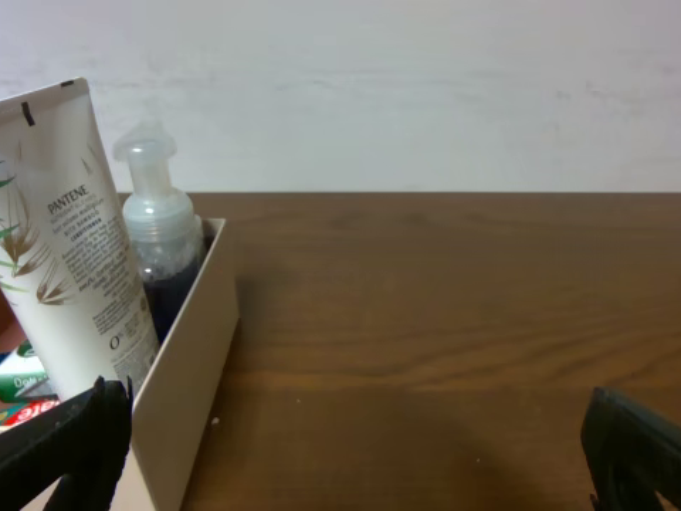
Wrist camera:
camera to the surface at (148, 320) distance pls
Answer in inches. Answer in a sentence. The surface at (148, 320) is at a depth of 9.4in.
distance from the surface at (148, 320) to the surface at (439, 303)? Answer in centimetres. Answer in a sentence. In the real scene, the surface at (148, 320) and the surface at (439, 303) are separated by 25.1cm, point to point.
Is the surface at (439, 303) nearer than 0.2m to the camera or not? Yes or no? no
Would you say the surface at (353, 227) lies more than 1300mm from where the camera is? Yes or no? no
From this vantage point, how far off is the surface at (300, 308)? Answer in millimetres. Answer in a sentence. From the viewpoint of this photo, the surface at (300, 308) is 403mm away.
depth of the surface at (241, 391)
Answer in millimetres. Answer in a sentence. In this image, the depth of the surface at (241, 391) is roughly 324mm.
